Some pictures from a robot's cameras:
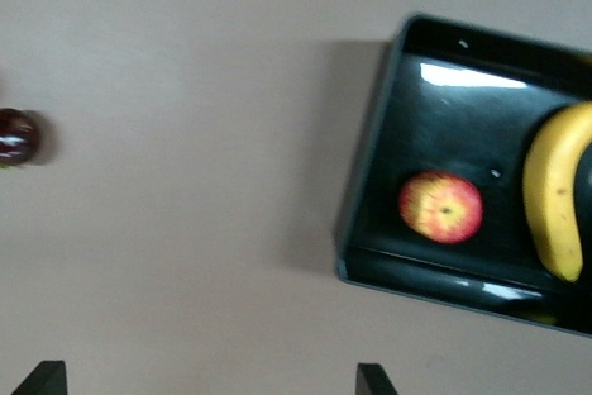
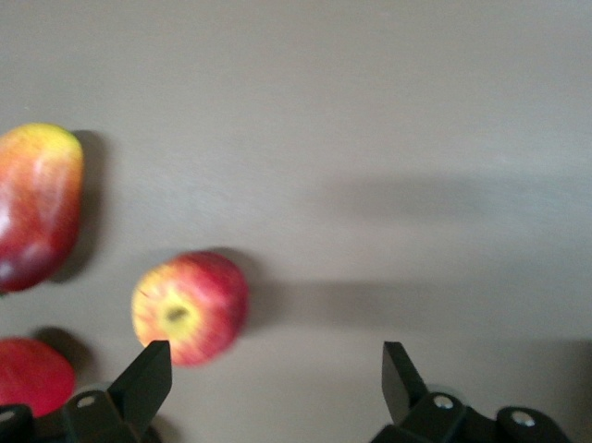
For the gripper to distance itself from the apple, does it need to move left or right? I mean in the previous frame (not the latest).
Left
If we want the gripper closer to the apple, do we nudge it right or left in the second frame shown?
Left
